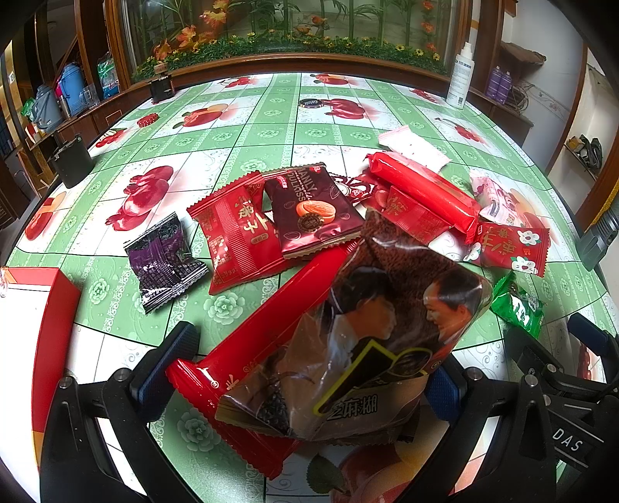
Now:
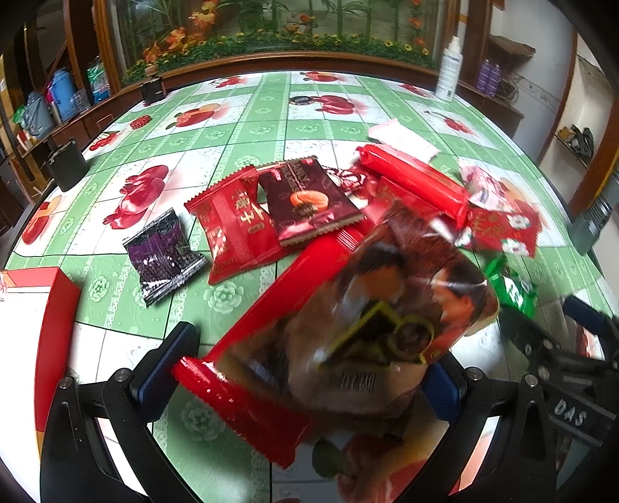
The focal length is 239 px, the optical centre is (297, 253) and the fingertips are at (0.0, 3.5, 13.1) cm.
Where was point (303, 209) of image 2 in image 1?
[309, 220]
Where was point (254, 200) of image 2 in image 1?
[259, 208]
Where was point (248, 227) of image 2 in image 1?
[252, 237]
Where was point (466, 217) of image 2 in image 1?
[476, 232]
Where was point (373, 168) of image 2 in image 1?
[382, 176]
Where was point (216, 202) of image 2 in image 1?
[219, 209]
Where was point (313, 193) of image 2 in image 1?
[320, 203]
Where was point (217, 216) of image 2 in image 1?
[220, 224]
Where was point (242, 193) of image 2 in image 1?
[246, 201]
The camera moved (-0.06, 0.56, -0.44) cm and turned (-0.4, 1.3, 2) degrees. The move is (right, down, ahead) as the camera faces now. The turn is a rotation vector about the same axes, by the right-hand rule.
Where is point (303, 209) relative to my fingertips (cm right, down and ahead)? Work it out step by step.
In image 1: (309, 220)
Lens distortion: small
With the camera's turn undone = (309, 220) rotated by (0.4, -1.3, -2) degrees = (302, 218)
Parallax in y = 218 - 209 = 9 px, too small to triangulate
Depth by eye ≈ 12.5 cm
Right of the camera = (x - centre x) * depth / focal length = (303 - 297) * 12.5 / 239 = 0.3 cm
Down from the camera = (y - centre y) * depth / focal length = (209 - 253) * 12.5 / 239 = -2.3 cm
From the fingertips = (right, down, depth) - fingertips = (0.3, -2.3, 12.5) - (0.0, 3.5, 13.1) = (0.3, -5.8, -0.6) cm
Between the fingers? no
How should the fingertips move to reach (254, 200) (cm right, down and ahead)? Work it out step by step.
In image 1: (259, 208)
Lens distortion: small
With the camera's turn undone = (259, 208) rotated by (0.4, -1.3, -2) degrees = (252, 208)
Parallax in y = 208 - 200 = 8 px, too small to triangulate
Depth by eye ≈ 12.8 cm
Right of the camera = (x - centre x) * depth / focal length = (254 - 297) * 12.8 / 239 = -2.3 cm
Down from the camera = (y - centre y) * depth / focal length = (200 - 253) * 12.8 / 239 = -2.8 cm
From the fingertips = (right, down, depth) - fingertips = (-2.3, -2.8, 12.8) - (0.0, 3.5, 13.1) = (-2.3, -6.3, -0.3) cm
Between the fingers? no
